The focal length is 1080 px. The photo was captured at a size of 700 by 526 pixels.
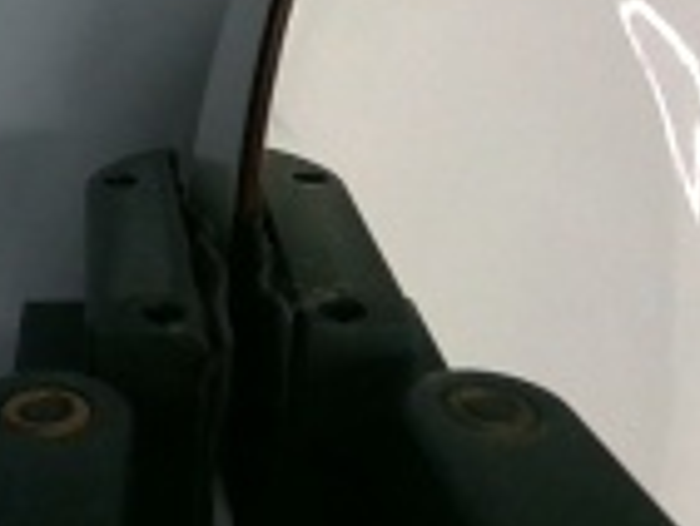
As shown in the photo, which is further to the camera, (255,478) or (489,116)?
(489,116)

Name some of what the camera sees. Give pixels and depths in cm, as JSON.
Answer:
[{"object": "plate", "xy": [588, 111], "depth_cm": 20.7}]

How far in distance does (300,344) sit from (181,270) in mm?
13

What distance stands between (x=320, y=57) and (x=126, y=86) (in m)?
0.032

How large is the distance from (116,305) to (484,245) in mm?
117

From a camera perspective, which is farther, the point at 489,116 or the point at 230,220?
the point at 489,116

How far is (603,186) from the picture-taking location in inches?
8.19

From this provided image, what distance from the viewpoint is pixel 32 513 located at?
2.36 inches

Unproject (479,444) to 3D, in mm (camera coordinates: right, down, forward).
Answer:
(7, 11, 70)

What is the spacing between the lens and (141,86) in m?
0.140

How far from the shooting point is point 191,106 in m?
0.146

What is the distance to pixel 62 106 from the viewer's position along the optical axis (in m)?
0.131

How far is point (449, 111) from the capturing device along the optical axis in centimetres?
18.4

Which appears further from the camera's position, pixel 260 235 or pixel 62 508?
pixel 260 235

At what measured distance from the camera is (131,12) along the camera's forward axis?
14.0 cm

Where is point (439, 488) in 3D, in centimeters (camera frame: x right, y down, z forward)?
(0.5, 1.3, 6.8)

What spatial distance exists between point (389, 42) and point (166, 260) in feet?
0.306

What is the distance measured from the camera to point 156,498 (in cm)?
7.8
